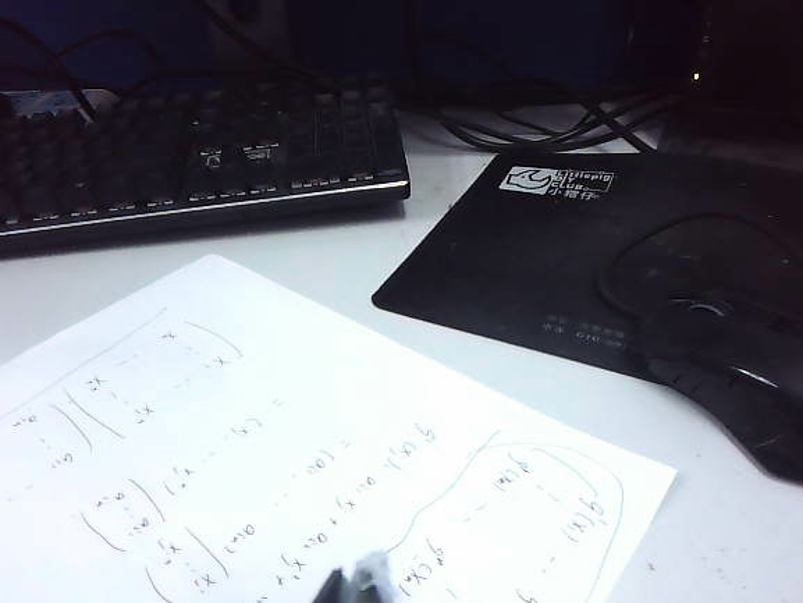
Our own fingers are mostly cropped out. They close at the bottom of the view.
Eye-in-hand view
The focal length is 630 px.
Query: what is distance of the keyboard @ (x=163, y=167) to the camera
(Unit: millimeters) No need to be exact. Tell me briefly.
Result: Roughly 401 mm from the viewpoint.
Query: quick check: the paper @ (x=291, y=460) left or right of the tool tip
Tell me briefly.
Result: Looks like left.
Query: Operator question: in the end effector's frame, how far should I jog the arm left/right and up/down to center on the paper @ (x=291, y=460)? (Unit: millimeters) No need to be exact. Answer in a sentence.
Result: Go 43 mm to the left and 102 mm down.
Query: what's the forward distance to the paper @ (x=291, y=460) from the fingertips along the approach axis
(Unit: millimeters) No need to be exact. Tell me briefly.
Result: 134 mm ahead.
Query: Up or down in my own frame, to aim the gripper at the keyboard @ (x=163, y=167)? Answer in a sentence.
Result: Move down.
